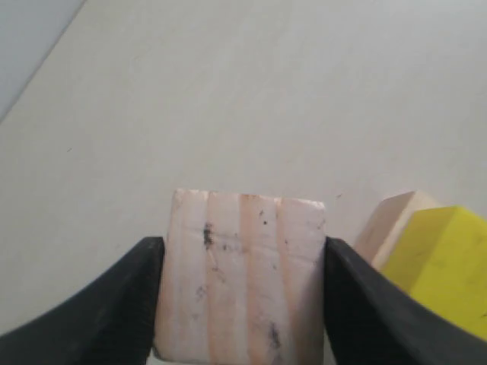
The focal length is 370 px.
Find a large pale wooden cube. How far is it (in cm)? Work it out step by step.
Position in the image: (266, 235)
Opposite edges: (162, 274), (323, 284)
Size in pixels = √((323 − 162)² + (284 − 274)²) = 161 px
Actual size ≈ 4.6 cm
Distance = focal length × actual size ÷ size in pixels = 370 × 4.6 ÷ 161 = 10.6 cm
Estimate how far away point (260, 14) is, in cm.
38.0
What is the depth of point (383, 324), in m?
0.07
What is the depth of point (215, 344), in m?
0.06
